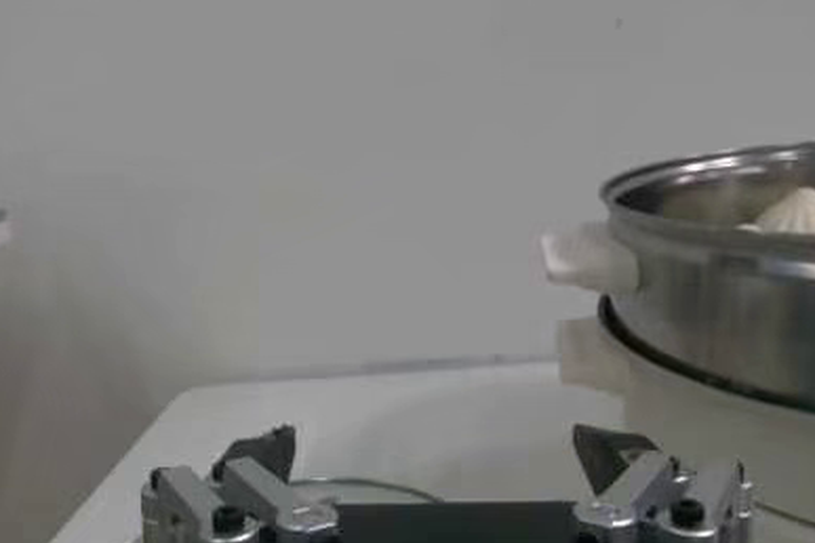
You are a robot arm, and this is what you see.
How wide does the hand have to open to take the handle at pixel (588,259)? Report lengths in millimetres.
45 millimetres

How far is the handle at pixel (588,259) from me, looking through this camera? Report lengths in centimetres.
35 centimetres

